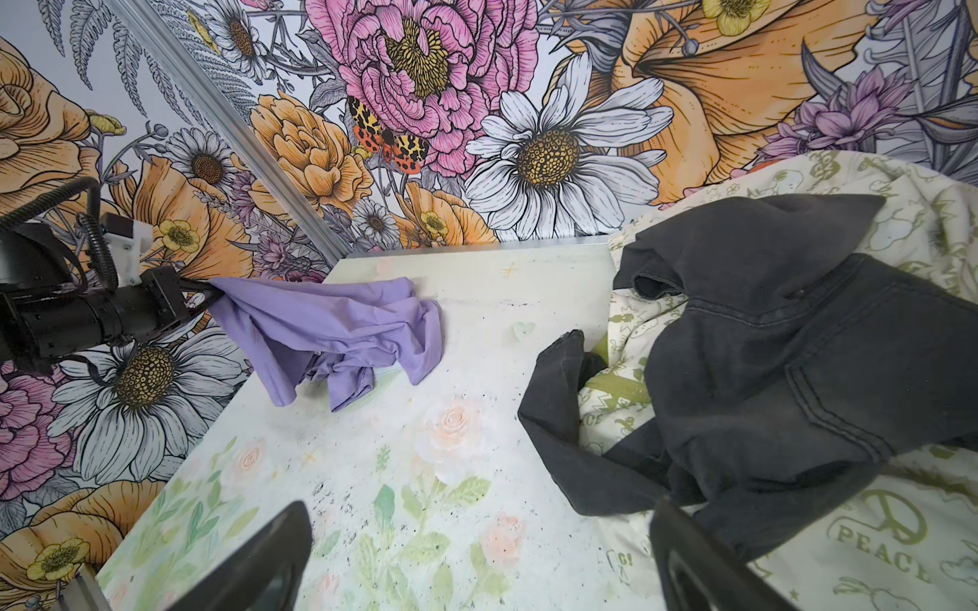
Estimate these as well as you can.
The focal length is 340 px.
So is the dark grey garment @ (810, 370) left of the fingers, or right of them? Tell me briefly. Right for the dark grey garment @ (810, 370).
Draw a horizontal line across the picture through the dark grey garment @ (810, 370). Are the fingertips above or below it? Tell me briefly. The fingertips appear below the dark grey garment @ (810, 370) in the picture.
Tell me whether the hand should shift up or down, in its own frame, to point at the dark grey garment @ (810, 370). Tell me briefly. It's down in the gripper's frame.
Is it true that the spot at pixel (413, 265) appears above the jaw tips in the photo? Yes.
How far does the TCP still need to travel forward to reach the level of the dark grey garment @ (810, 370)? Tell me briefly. Close to 12.8cm.
